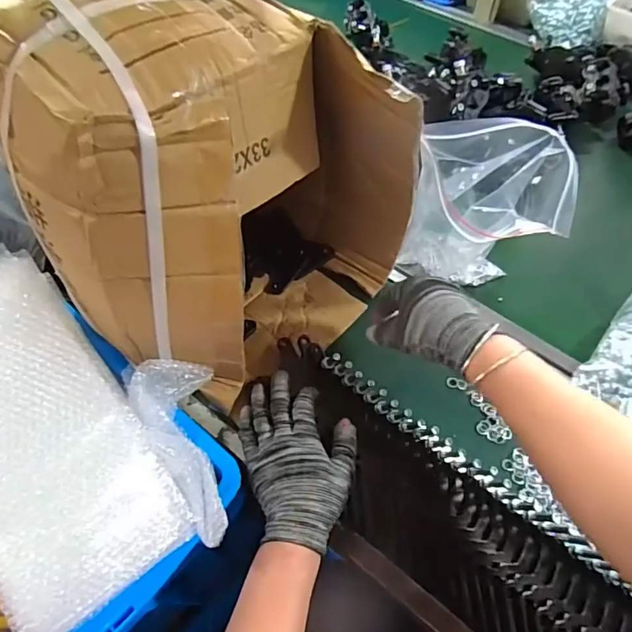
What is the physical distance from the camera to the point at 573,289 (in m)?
0.619

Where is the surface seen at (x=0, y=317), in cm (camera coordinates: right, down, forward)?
(-27.2, 0.2, 41.8)

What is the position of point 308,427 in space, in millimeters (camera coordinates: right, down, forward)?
(-8, 106, 456)

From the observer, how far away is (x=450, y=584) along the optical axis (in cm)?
42.0

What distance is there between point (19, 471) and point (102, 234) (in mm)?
213

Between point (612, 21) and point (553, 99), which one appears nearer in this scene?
point (553, 99)

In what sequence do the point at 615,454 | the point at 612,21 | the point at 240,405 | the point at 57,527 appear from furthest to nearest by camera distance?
the point at 612,21 → the point at 240,405 → the point at 57,527 → the point at 615,454

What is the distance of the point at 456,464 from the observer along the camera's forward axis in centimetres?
45.6

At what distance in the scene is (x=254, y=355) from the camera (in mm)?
553

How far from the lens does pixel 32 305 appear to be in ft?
1.405

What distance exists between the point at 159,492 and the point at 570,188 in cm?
43.2

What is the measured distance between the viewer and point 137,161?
34.5 centimetres

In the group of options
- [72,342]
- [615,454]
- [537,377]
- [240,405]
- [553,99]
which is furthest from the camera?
[553,99]

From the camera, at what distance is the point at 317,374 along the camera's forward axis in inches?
20.77

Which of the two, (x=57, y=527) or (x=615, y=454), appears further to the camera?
(x=57, y=527)

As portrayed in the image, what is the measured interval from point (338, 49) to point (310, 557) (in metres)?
0.425

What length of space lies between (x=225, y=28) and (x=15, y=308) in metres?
0.287

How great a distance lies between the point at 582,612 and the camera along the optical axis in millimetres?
394

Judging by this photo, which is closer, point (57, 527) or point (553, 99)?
point (57, 527)

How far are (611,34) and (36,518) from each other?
1180 mm

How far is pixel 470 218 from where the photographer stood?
50.6 cm

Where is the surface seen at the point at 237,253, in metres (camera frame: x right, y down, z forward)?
(-0.065, -0.051, 0.409)

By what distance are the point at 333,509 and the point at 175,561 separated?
141mm
